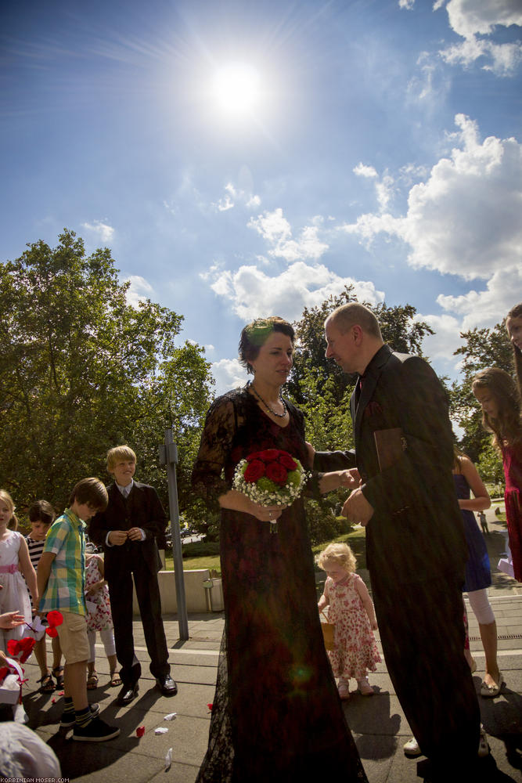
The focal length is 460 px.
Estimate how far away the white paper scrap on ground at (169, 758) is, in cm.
316.6
